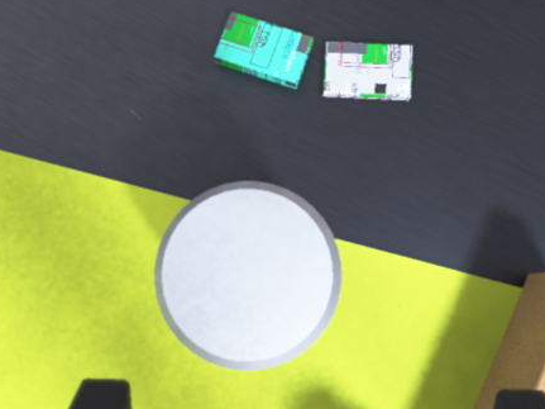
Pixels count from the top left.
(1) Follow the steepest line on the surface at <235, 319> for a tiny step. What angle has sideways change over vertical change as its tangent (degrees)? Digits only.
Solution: 90
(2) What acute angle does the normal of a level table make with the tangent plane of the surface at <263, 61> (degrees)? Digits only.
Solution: 90
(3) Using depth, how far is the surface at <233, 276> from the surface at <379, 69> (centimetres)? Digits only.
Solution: 18.0
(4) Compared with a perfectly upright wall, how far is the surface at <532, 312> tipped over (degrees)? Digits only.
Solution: 0
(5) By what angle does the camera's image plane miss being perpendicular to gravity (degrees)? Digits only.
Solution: 10
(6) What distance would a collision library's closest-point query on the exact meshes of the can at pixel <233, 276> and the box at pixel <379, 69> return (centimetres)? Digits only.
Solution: 8.0
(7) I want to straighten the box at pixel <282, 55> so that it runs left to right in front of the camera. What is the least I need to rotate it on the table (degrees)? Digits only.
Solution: 20
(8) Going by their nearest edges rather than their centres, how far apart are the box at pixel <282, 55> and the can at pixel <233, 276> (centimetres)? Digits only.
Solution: 8.1
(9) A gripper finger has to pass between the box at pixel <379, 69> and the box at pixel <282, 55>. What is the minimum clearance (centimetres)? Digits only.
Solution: 0.8
